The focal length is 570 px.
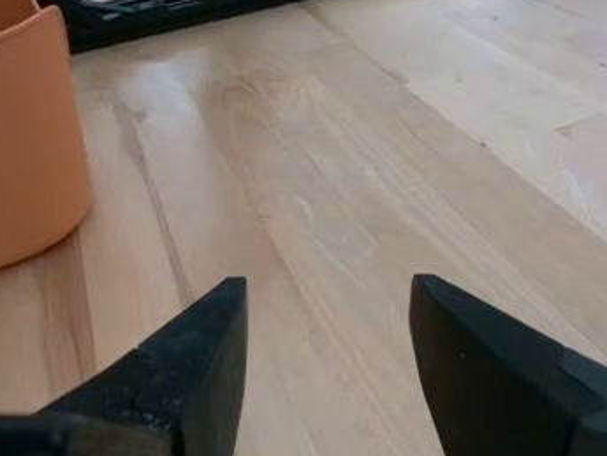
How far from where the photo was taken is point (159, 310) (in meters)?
0.258

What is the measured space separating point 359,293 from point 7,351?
0.517ft

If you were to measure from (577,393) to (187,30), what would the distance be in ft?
1.716

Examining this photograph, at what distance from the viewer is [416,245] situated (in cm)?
27.9

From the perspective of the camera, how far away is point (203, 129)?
0.380 meters

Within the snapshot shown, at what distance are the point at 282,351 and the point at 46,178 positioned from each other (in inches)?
5.52

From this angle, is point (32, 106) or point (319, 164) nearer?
point (32, 106)

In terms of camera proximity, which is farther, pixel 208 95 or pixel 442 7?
pixel 442 7

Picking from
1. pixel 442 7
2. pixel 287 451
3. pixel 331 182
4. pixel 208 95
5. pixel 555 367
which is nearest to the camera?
pixel 555 367

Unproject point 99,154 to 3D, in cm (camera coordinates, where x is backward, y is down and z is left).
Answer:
(-36.7, -4.9, 13.5)

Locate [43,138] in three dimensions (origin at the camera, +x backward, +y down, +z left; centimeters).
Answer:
(-25.4, -4.1, 12.0)

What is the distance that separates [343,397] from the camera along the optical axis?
0.219 meters

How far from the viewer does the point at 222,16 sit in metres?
0.535

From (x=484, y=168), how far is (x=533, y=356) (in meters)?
0.262

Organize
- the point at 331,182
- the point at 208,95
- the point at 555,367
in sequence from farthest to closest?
1. the point at 208,95
2. the point at 331,182
3. the point at 555,367

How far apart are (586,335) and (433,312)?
16.7 centimetres

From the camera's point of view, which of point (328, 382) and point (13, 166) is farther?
point (13, 166)

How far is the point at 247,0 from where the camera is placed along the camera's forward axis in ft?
1.768

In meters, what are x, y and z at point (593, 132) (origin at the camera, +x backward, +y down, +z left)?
(-0.339, -0.056, -0.169)

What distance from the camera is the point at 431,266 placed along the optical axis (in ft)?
0.875

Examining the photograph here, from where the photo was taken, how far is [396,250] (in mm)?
276

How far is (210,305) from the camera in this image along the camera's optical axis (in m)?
0.090

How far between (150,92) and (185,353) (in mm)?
390
